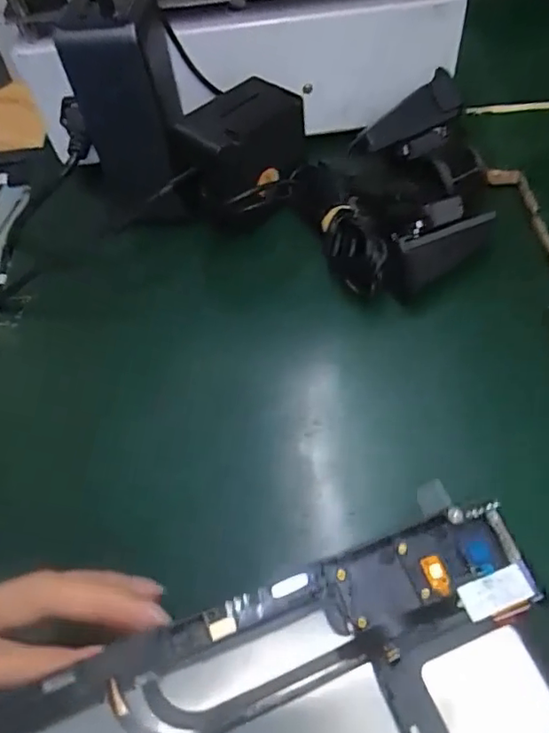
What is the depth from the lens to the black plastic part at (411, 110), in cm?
39.1
